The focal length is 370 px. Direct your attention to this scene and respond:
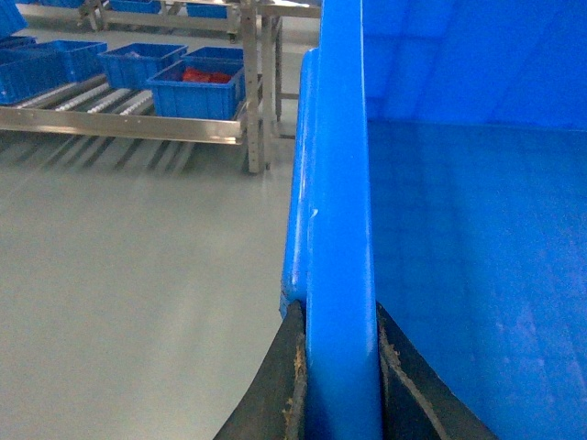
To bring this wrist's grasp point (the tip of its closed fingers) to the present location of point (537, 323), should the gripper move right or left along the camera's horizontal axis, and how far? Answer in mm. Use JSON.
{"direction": "right", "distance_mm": 146}

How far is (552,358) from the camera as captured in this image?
0.235 metres

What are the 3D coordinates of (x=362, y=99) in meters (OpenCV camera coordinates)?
(0.018, -0.038, 0.111)

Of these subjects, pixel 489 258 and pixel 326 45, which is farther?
pixel 489 258

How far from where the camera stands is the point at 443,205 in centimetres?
28.6

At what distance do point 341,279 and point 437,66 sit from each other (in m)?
0.233

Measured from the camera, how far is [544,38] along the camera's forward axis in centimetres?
23.7

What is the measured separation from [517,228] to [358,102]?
0.751 ft

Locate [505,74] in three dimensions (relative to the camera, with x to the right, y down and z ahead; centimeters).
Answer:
(14.6, -11.0, 26.5)

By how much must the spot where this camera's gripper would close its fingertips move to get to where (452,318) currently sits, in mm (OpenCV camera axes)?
(90, 37, 143)

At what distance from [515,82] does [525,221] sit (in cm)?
10.3

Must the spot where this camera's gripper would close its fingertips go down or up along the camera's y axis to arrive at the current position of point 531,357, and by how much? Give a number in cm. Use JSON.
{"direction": "down", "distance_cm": 5.9}

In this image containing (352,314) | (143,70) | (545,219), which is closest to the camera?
(352,314)

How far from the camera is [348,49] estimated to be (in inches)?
4.87

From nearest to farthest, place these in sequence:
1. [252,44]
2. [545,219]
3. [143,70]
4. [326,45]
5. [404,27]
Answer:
[326,45] → [404,27] → [545,219] → [252,44] → [143,70]

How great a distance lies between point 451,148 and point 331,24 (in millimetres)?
207

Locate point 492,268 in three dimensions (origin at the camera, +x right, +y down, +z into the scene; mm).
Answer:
(136, 28, 263)

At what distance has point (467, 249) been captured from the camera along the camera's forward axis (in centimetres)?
27.0

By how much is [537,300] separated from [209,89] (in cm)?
134.3

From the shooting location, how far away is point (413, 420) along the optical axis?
66 millimetres

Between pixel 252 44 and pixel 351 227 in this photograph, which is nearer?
pixel 351 227

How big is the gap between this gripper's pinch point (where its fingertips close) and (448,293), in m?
0.177

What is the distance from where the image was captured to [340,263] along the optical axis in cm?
8.7

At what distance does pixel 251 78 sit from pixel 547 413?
1.423 meters

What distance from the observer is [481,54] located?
0.249 metres

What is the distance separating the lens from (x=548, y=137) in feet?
1.015
